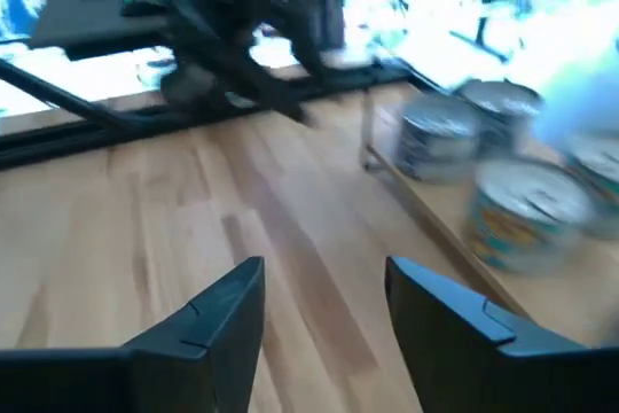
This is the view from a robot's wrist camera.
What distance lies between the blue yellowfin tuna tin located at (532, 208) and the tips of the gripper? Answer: I'd put it at 24.9 centimetres.
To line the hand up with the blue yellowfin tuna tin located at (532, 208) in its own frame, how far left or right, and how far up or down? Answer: Go 17.2 centimetres right and 4.6 centimetres down.
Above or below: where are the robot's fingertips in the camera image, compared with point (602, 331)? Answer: In the camera image, the robot's fingertips are above point (602, 331).
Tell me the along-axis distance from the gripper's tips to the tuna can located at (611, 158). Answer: Approximately 22.9 centimetres.
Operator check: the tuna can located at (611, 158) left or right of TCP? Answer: The tuna can located at (611, 158)? right.
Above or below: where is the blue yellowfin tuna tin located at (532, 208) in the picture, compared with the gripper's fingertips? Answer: The blue yellowfin tuna tin located at (532, 208) appears above the gripper's fingertips in the picture.
